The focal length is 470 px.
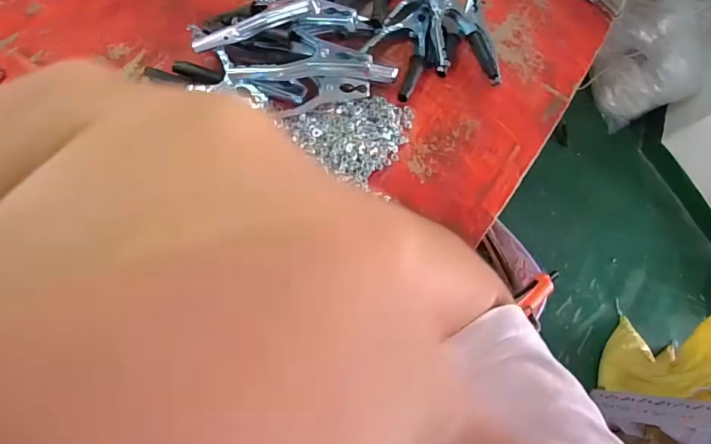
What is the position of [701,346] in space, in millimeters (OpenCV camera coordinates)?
(1120, 349, 1127)

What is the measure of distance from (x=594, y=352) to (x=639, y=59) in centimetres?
102.4

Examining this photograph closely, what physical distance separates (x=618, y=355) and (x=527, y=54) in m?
1.128

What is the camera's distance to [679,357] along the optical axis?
3.792 feet

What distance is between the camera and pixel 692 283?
1.487 meters

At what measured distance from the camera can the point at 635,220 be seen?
59.64 inches

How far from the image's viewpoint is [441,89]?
542 millimetres

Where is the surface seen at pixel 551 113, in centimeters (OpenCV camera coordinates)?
(26.8, -14.8, 57.9)

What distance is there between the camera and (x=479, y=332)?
0.226 meters

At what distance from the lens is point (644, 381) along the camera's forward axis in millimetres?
1143

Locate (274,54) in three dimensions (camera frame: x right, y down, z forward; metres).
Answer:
(-0.076, -0.169, 0.440)

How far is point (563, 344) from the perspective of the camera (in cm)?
132.7

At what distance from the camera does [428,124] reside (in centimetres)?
52.7

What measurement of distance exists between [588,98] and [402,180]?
1.404 metres

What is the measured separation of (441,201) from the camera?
0.511 meters

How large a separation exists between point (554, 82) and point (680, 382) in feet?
3.590

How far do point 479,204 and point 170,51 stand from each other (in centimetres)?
39.4
